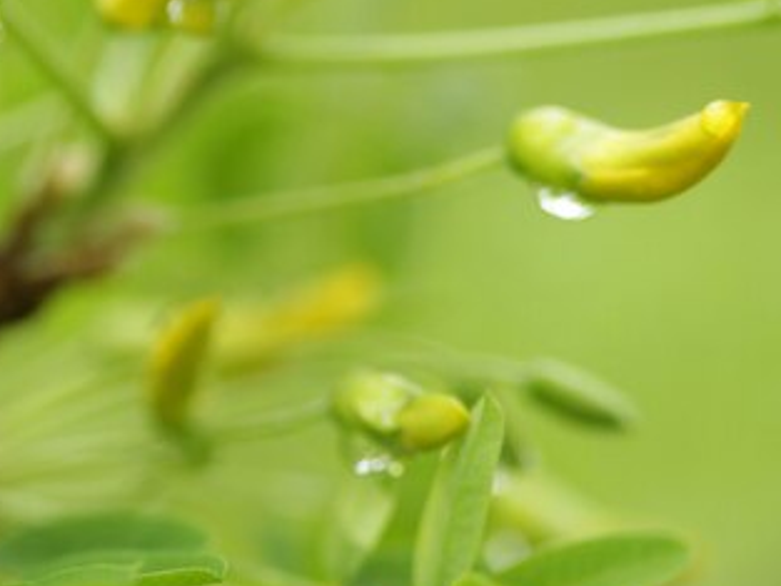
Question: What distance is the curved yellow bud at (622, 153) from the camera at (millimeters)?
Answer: Approx. 217 mm.

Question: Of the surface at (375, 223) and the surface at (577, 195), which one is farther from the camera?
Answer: The surface at (375, 223).

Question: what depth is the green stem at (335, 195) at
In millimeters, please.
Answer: Approx. 258 mm.

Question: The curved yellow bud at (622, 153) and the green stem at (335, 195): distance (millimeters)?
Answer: Approx. 45 mm.

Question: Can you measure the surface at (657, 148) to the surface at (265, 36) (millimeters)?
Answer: Approx. 44 mm.

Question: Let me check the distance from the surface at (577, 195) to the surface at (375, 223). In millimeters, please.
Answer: Approx. 90 mm.

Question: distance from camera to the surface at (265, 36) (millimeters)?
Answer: Approx. 249 mm.

